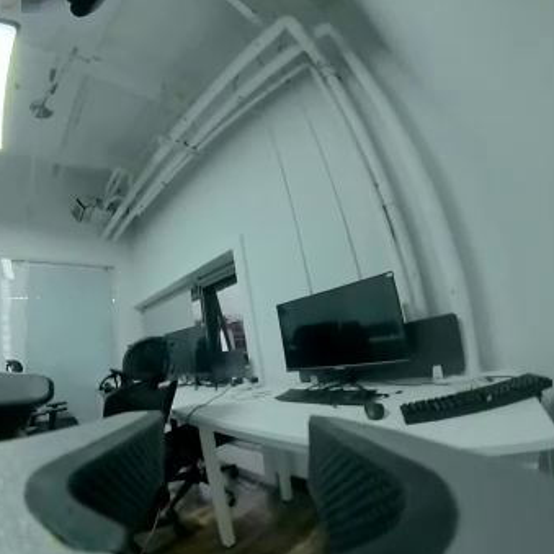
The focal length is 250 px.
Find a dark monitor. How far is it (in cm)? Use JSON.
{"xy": [352, 326], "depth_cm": 100.9}
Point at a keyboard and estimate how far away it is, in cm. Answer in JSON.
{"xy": [438, 404], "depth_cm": 55.8}
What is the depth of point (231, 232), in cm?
192.5
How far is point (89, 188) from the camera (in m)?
3.141
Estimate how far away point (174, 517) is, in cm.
115.6
